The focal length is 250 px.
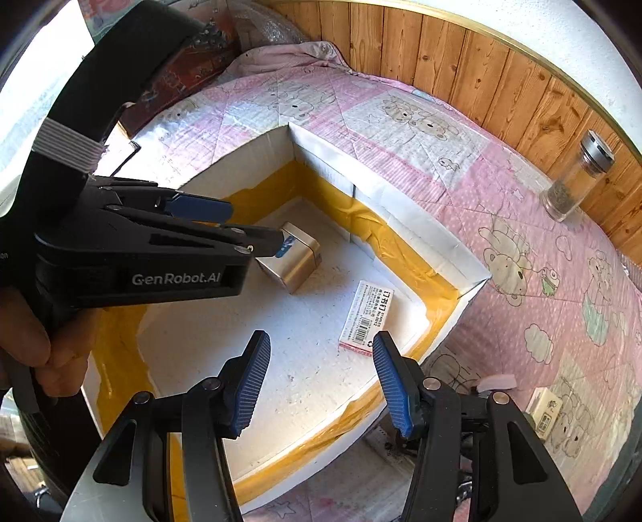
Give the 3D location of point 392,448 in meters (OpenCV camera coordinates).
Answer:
(0.076, 0.189, 0.204)

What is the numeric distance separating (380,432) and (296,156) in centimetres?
32.1

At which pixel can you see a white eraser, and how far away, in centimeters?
(495,381), 20.9 centimeters

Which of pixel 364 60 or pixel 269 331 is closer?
pixel 269 331

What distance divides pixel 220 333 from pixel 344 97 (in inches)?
20.14

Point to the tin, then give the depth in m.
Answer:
[297, 261], 0.248 m

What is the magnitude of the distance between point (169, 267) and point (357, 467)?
0.842 ft

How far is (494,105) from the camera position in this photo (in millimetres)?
325

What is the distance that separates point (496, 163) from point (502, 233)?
6.99 inches

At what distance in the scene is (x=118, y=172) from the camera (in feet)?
1.331

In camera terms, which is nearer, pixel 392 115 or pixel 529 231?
pixel 529 231

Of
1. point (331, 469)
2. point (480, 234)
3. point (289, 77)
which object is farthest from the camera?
point (289, 77)

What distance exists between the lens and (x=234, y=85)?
49.4 cm

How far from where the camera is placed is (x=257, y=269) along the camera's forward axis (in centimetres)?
28.8

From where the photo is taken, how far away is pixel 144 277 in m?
0.092

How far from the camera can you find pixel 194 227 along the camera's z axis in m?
0.106

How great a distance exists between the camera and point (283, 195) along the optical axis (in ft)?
0.994

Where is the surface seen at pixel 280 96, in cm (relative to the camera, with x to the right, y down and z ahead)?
(-9.2, -39.1, 45.1)

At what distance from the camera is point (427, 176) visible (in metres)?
0.341
